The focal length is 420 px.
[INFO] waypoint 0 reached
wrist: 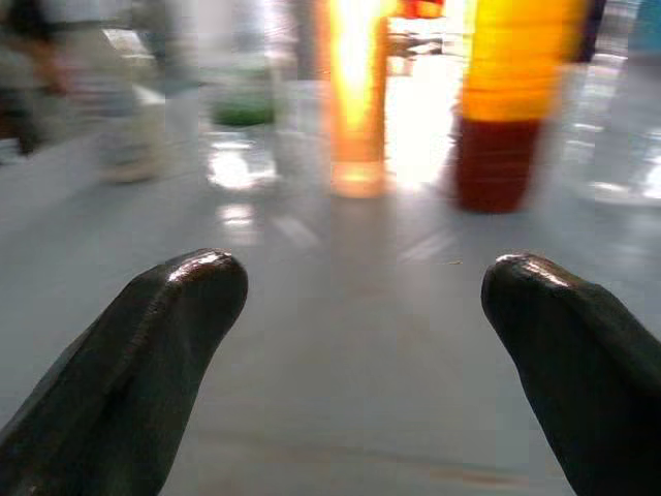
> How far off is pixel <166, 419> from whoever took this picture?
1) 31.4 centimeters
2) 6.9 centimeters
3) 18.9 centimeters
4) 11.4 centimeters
2)
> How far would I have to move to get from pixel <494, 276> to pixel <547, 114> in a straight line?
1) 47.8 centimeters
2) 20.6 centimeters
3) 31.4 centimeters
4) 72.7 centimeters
2)
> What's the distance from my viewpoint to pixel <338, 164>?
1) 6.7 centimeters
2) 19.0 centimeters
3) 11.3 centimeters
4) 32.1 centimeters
4)
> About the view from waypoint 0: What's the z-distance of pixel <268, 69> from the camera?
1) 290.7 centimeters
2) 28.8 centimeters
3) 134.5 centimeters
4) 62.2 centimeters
2)
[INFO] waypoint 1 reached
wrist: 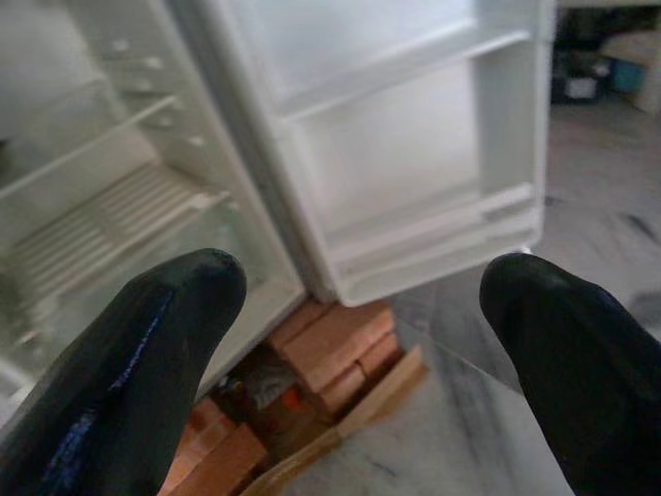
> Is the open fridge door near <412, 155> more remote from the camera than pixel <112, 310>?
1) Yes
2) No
1)
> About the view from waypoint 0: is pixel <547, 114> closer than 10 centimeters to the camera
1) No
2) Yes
1)
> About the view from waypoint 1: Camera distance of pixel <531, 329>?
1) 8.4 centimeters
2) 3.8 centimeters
1)
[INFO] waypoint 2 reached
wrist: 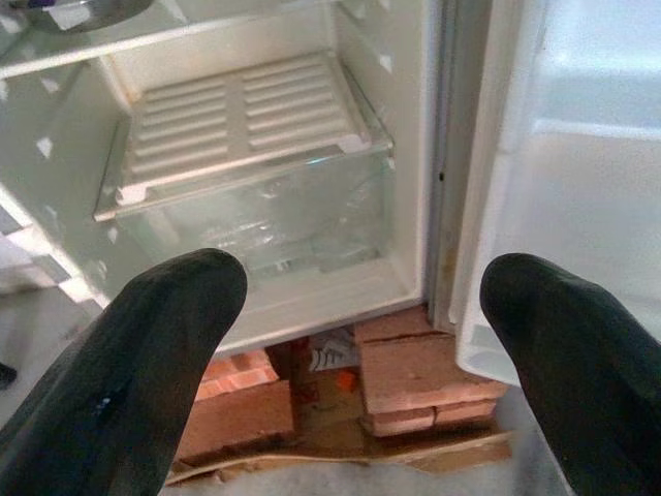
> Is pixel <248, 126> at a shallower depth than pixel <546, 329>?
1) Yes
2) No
2)
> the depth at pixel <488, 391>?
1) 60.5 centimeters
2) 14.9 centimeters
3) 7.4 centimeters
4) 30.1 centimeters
1)
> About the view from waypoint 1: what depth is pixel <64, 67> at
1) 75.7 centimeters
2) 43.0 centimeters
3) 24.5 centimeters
1)
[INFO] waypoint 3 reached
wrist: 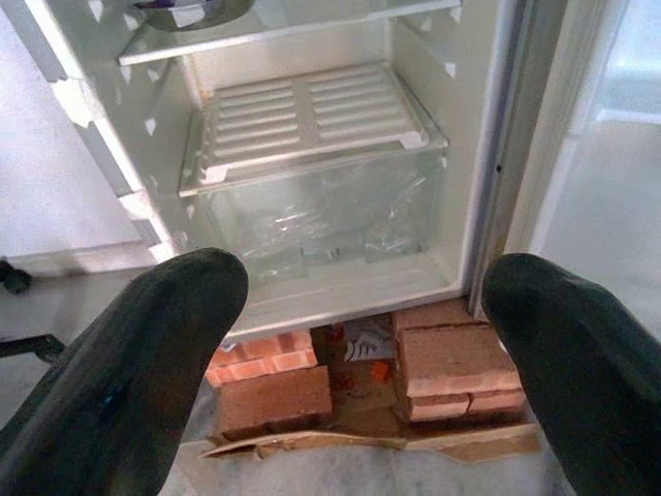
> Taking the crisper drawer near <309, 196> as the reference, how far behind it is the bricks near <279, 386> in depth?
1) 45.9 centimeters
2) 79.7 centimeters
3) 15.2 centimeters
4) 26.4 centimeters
3)
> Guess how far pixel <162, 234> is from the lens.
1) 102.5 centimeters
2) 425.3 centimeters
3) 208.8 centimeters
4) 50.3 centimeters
4)
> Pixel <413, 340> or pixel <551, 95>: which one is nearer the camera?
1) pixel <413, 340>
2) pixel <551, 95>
2)
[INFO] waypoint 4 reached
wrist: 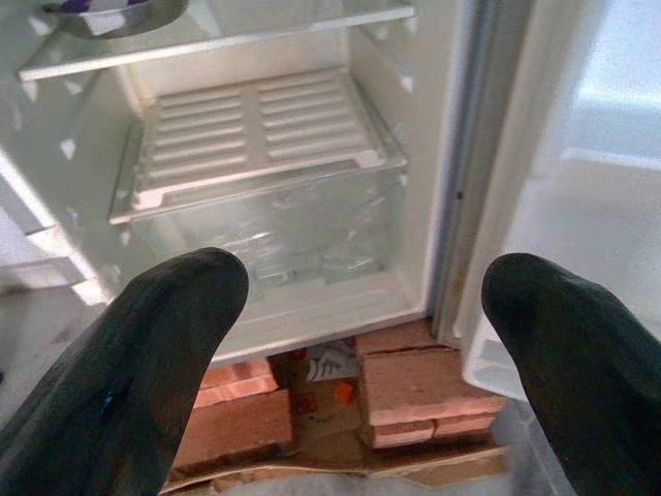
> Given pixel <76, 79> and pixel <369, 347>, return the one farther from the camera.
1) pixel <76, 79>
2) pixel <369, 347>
2)
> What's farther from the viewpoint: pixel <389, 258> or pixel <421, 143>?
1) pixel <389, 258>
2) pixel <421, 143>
1)
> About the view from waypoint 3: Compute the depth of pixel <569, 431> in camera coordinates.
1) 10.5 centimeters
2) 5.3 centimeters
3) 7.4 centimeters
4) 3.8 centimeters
3)
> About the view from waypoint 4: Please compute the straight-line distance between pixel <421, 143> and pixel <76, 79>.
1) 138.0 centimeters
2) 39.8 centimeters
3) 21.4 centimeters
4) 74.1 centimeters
2)
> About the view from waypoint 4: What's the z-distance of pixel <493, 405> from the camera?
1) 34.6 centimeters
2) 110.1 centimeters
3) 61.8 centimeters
3)
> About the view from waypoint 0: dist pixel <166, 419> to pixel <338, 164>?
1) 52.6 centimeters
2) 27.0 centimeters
2)
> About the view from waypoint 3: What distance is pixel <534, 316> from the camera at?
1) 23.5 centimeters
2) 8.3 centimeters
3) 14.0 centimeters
2)
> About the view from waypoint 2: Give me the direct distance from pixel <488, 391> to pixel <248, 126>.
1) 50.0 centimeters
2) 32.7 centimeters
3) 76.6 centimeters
1)
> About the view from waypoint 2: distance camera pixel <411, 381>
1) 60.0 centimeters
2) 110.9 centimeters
1)
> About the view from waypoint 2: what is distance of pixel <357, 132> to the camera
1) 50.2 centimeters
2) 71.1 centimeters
1)
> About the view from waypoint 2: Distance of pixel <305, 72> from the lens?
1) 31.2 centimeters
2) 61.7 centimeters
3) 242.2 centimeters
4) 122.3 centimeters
2)
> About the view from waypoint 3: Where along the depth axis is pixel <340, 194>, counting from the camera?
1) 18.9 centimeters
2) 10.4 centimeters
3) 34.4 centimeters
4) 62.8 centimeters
4)
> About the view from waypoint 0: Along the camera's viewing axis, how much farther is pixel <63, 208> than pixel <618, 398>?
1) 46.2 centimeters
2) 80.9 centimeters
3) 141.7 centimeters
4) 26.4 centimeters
4)
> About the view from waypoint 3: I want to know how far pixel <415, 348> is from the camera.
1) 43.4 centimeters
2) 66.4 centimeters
2)
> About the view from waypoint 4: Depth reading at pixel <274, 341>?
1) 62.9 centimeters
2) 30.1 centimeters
1)
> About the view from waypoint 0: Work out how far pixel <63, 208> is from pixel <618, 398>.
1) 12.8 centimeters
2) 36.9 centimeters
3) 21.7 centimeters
2)
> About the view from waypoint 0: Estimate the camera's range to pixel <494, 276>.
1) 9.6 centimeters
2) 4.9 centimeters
1)
